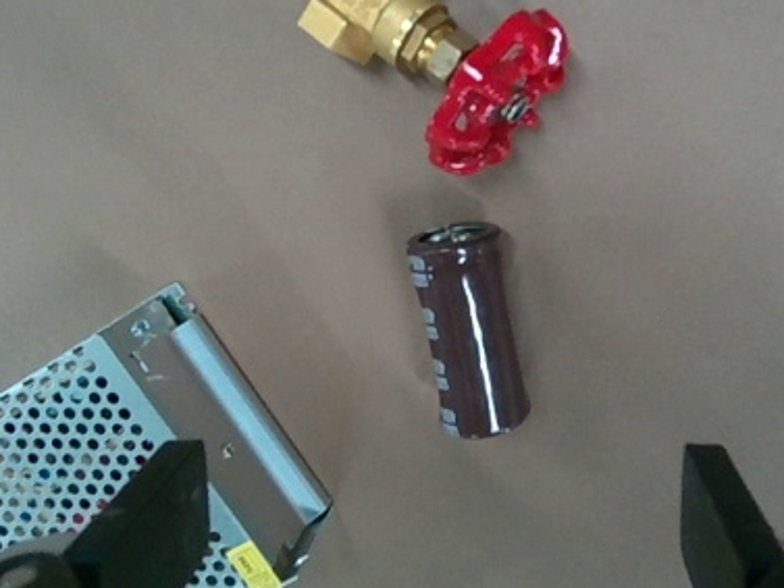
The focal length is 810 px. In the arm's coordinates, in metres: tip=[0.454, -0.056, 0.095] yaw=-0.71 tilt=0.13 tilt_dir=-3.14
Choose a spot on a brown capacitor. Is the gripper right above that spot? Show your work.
Brown capacitor: at (468, 329)
Where the gripper would land: (486, 348)
Error right in the picture ≈ -0.004 m
Error up in the picture ≈ 0.007 m
Picture right, in the arm's axes = (cos(yaw), sin(yaw)) = (cos(-0.71), sin(-0.71)) = (0.758, -0.652)
Picture up, in the arm's axes = (-sin(yaw), cos(yaw)) = (0.652, 0.758)
Move = error right · picture right + error up · picture up = -0.004 · (0.758, -0.652) + 0.007 · (0.652, 0.758) = (0.002, 0.008) m
New position = tip + move = (0.454, -0.056) + (0.002, 0.008) = (0.456, -0.048) m
Distance to move = √(0.002² + 0.008²) = 0.008 m
Lined up (within 0.02 m)? 0.008 < 0.02, so yes
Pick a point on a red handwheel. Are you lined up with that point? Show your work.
Red handwheel: at (498, 90)
Where the gripper would land: (486, 348)
Error right in the picture ≈ 0.007 m
Error up in the picture ≈ 0.077 m
Picture right, in the arm's axes = (cos(yaw), sin(yaw)) = (cos(-0.71), sin(-0.71)) = (0.758, -0.652)
Picture up, in the arm's axes = (-sin(yaw), cos(yaw)) = (0.652, 0.758)
Move = error right · picture right + error up · picture up = 0.007 · (0.758, -0.652) + 0.077 · (0.652, 0.758) = (0.056, 0.054) m
New position = tip + move = (0.454, -0.056) + (0.056, 0.054) = (0.510, -0.002) m
Distance to move = √(0.056² + 0.054²) = 0.078 m
Lined up (within 0.02 m)? 0.078 ≥ 0.02, so no
